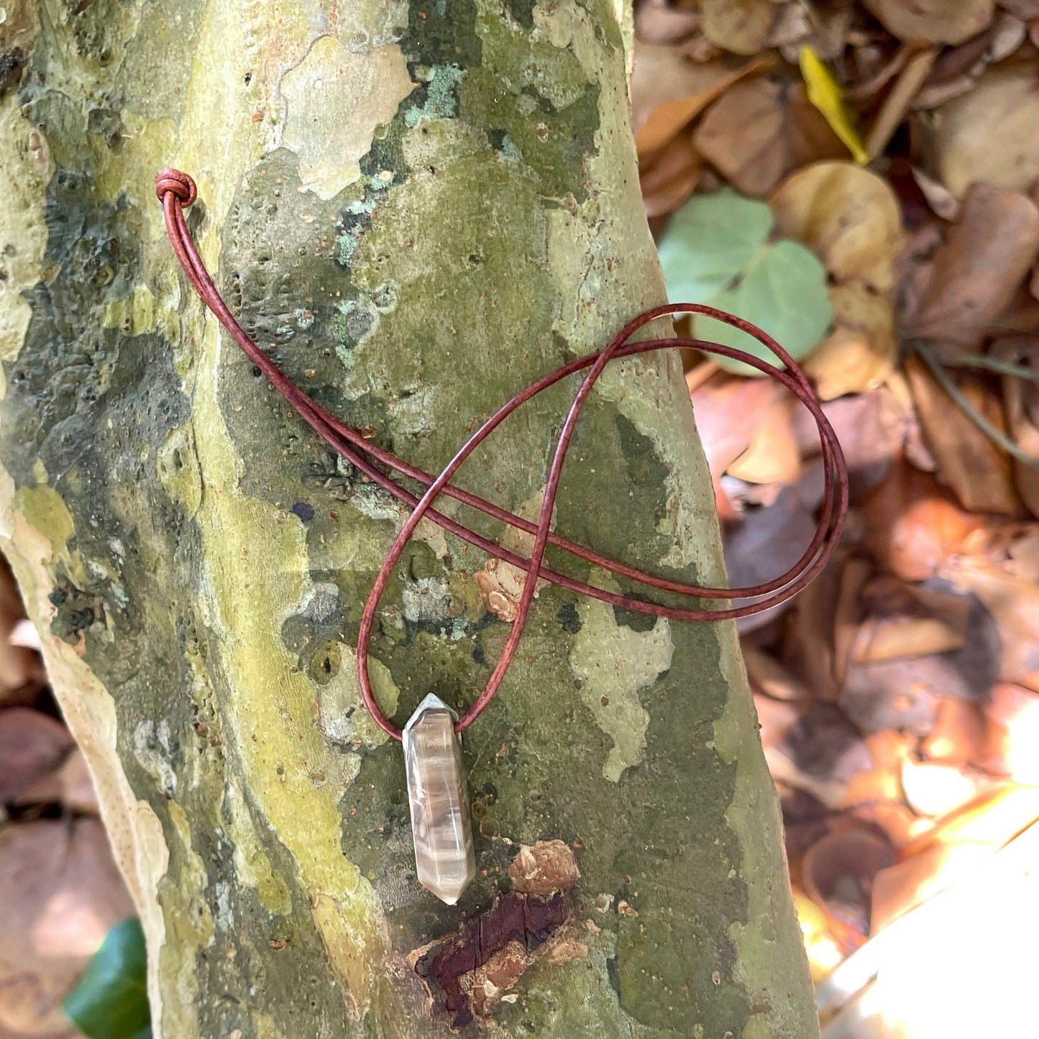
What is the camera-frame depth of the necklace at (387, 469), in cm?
18.5
